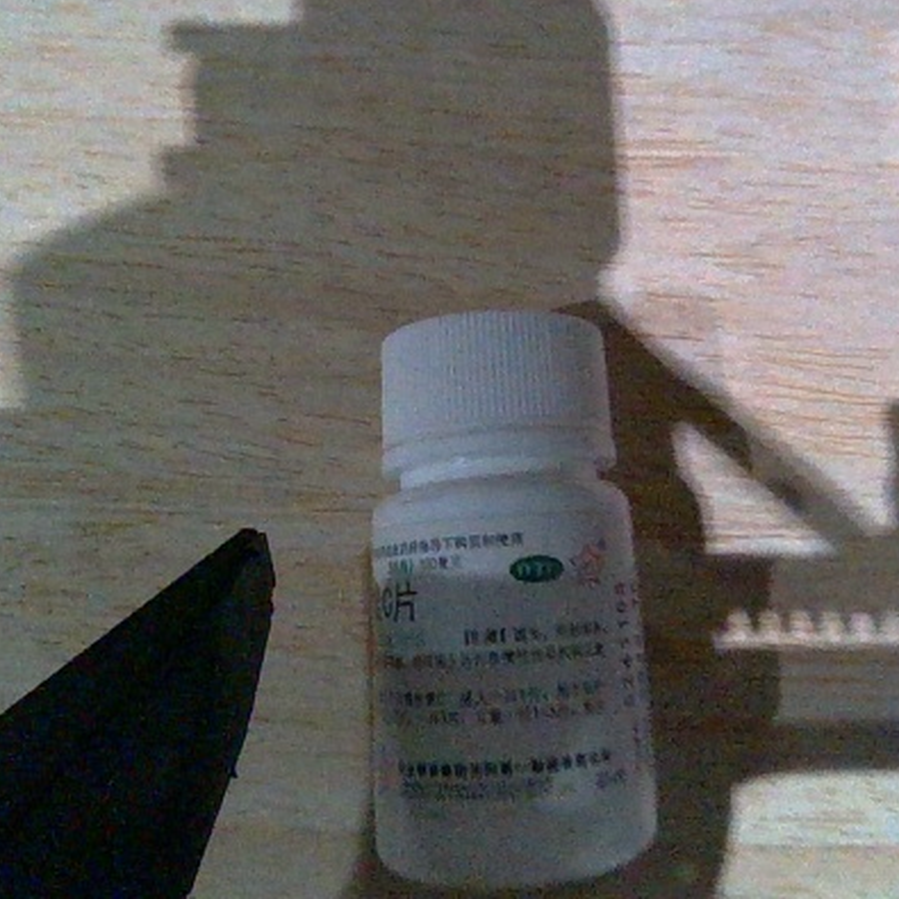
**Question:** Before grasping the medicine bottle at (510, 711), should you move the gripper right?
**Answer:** no

